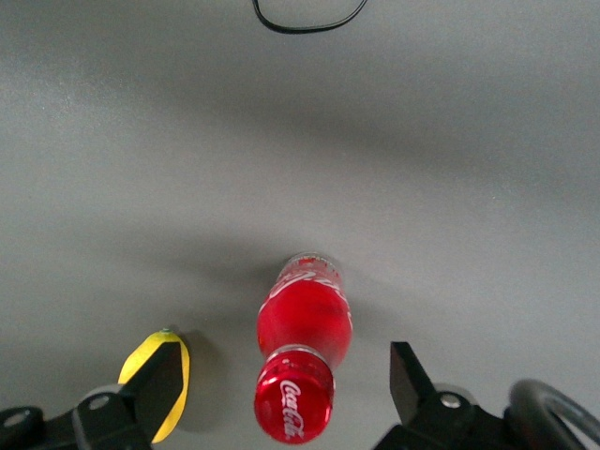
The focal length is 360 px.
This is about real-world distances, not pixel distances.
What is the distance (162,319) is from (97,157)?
0.15 metres

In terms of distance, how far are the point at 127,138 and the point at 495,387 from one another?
0.38 m

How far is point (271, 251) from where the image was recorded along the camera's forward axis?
305 millimetres

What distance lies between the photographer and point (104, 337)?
310mm

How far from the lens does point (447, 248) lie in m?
0.30

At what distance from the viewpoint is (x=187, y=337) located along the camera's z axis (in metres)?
0.31

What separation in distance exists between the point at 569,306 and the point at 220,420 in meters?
0.31

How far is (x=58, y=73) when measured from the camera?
0.984 ft

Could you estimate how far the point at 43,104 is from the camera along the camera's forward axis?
301 mm

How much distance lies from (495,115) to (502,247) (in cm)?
11.0

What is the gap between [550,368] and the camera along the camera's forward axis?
0.31 meters

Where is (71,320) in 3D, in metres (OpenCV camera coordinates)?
(-0.201, 0.082, 0.310)

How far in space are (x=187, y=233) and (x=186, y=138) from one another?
80 millimetres

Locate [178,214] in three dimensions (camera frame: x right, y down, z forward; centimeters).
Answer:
(-10.6, -1.0, 30.5)

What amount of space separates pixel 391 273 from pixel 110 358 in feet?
0.83

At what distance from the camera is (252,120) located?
0.985ft

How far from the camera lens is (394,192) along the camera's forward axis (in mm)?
302

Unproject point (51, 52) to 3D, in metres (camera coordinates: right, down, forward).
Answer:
(-0.212, -0.145, 0.299)
